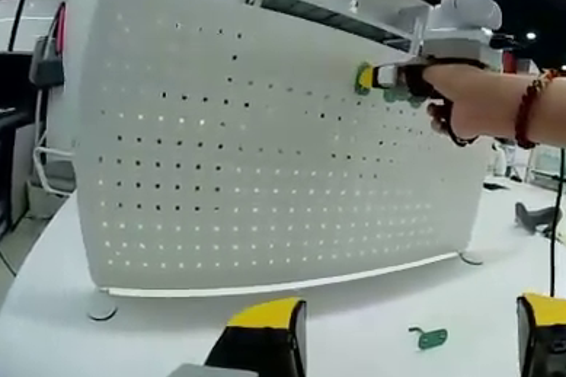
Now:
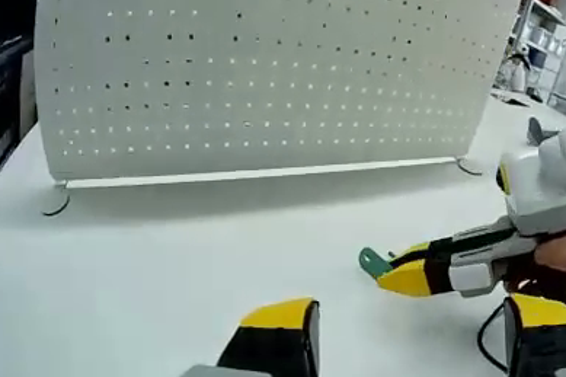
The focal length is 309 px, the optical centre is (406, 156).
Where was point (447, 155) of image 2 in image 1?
[450, 250]
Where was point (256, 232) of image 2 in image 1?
hidden
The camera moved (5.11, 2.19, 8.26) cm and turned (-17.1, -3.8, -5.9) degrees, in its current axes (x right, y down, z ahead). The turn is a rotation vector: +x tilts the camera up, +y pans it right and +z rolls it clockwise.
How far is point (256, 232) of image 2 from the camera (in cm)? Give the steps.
Match in image 1: hidden, so can't triangulate
Estimated depth: about 28.9 cm
